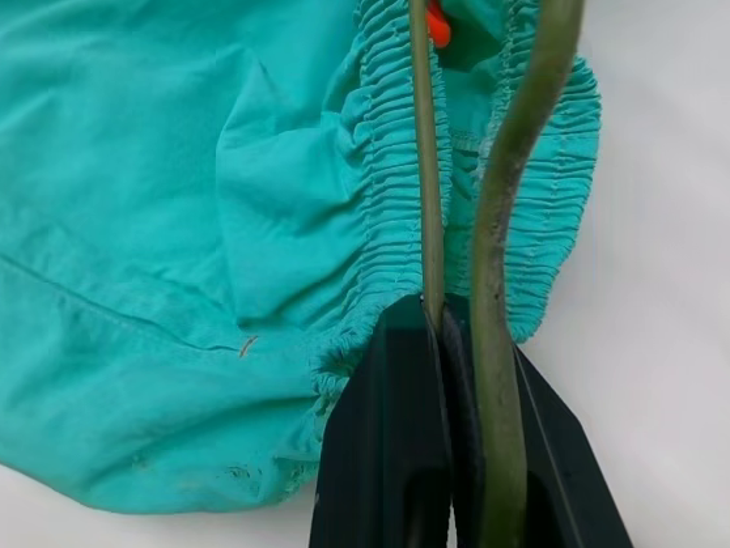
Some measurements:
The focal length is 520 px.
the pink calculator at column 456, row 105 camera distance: Not in frame
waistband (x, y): column 385, row 144
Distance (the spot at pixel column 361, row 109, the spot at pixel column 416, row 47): 2.1 cm
